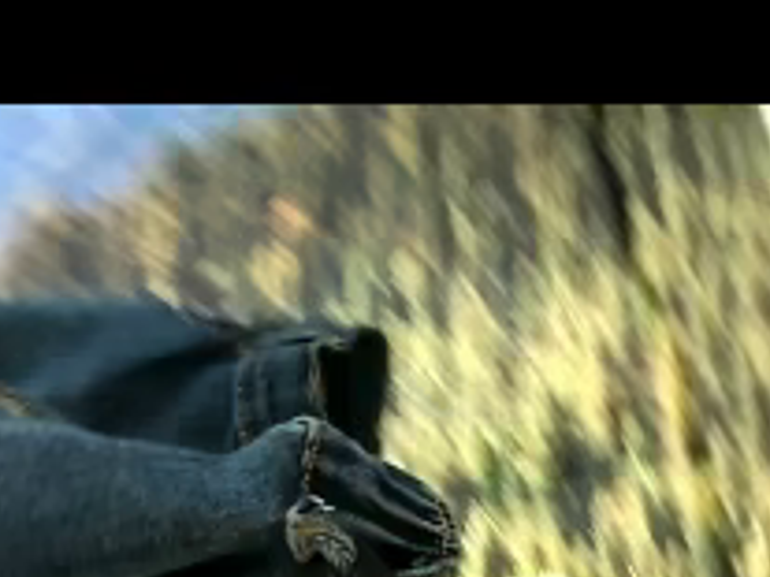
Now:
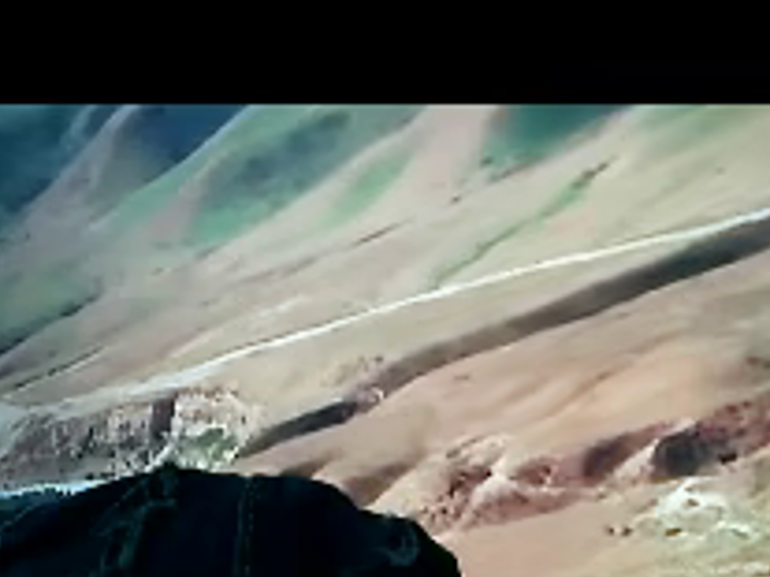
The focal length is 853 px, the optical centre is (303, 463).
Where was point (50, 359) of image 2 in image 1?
out of view
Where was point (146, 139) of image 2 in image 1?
out of view
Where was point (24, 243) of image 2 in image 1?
out of view
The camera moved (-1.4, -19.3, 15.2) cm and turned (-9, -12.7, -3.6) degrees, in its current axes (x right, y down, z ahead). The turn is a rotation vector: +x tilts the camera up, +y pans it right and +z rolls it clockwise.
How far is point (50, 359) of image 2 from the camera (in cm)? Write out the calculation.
Same point in image 1: out of view, so can't triangulate
Depth by eye ≈ 33.3 cm
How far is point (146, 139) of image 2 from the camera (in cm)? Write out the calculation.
Same point in image 1: out of view, so can't triangulate
Depth by eye ≈ 32.4 cm
